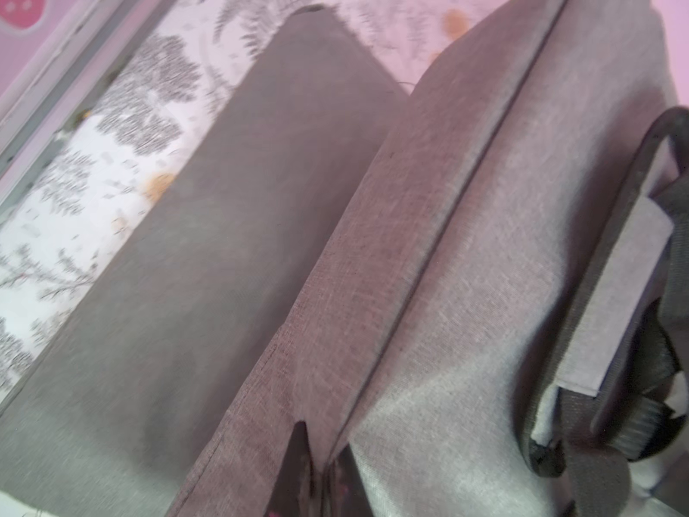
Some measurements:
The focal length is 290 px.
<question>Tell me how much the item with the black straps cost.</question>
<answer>I can't tell its price from the photo.</answer>
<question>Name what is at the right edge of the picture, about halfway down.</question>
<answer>Black and grey straps</answer>
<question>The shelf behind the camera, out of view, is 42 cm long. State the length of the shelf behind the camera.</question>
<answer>42 cm</answer>
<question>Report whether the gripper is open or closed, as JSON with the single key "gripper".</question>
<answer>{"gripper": "closed"}</answer>
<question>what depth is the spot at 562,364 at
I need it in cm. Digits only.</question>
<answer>10.1</answer>
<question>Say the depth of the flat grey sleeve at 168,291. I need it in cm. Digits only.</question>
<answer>19.6</answer>
